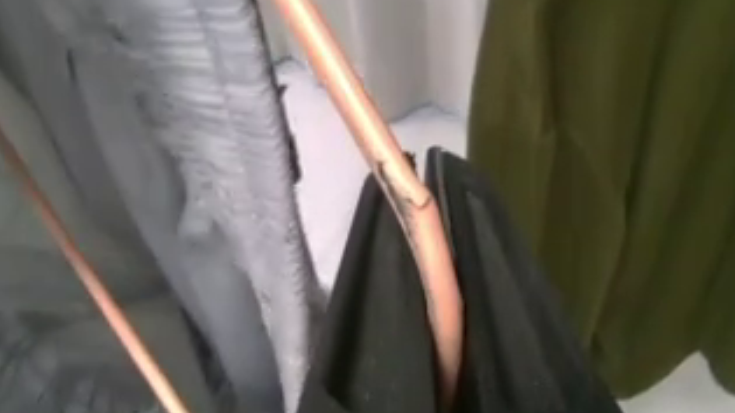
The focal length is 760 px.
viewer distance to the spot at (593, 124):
43.9 cm
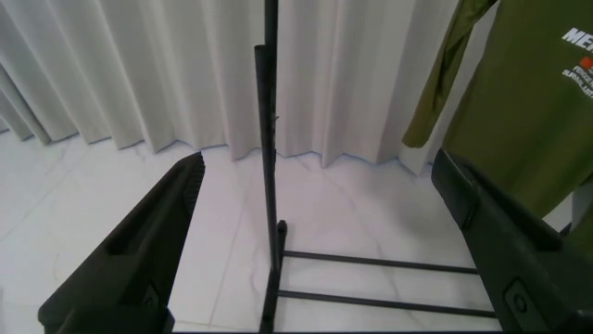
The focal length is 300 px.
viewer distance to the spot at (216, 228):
114.6 cm
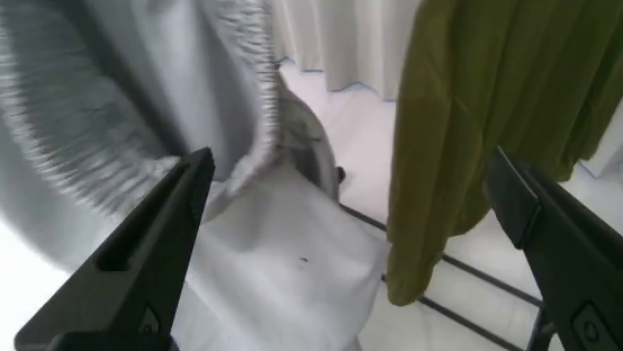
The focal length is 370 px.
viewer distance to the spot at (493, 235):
108.9 cm
